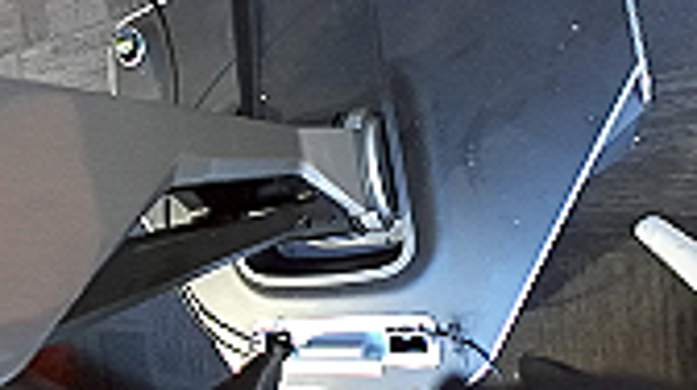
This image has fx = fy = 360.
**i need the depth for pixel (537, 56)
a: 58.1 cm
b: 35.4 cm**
b

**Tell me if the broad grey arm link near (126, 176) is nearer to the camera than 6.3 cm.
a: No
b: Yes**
a

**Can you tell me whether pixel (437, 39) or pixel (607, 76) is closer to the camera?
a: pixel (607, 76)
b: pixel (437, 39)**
a

